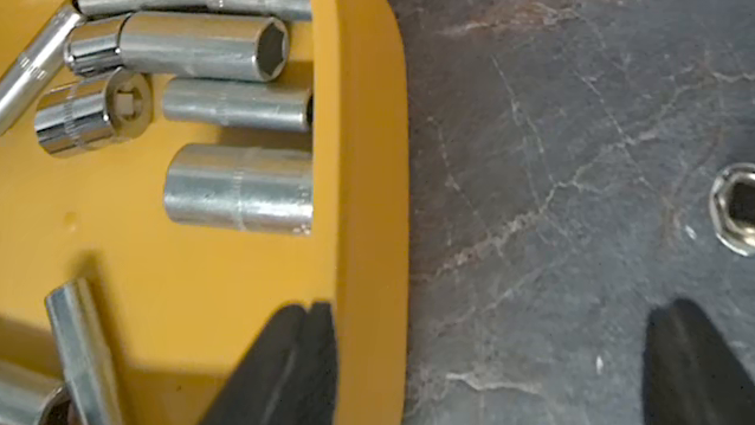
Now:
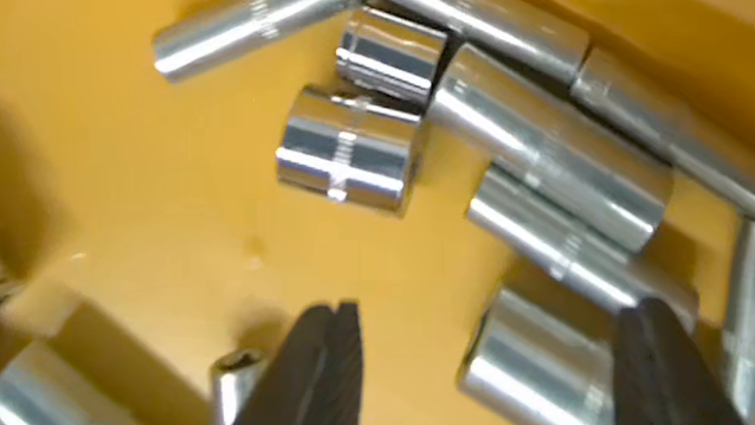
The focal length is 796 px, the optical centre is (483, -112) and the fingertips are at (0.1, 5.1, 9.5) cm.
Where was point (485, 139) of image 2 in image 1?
[159, 60]
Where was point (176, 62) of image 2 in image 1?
out of view
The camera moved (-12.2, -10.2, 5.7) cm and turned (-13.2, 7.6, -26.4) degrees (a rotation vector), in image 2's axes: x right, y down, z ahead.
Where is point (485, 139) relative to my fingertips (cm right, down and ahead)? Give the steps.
Same point in image 1: (159, 60)
Lens distortion: small
Corrected for the turn = (159, 60) rotated by (13.2, -7.6, 26.4) degrees = (28, -312)
Disparity in x = 28 − 485 = -457 px
Pixels from centre = 28 − 483 = -455 px
Depth = (focal length × move right − pixels from centre × move ahead) ÷ disparity = (796 × (-12.2) − (-455) × 5.7) ÷ (-457) = (-9711.2 − (-2593.5)) ÷ (-457) = -7117.7 ÷ (-457) = 15.6 cm
Right of the camera ≈ 0.0 cm
Down from the camera ≈ 4.6 cm
From the fingertips = (right, down, depth) − fingertips = (0.0, 4.6, 15.6) − (0.1, 5.1, 9.5) = (-0.1, -0.5, 6.1) cm
If I closed now, would that point be between the fingertips? no
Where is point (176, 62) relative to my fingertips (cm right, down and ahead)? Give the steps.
Same point in image 1: out of view, so can't triangulate
Depth by eye ≈ 16.5 cm
Right of the camera ≈ -6.4 cm
Down from the camera ≈ 3.4 cm
From the fingertips = (right, down, depth) − fingertips = (-6.4, 3.4, 16.5) − (0.1, 5.1, 9.5) = (-6.5, -1.7, 7.0) cm
If I closed now, would that point be between the fingertips? no
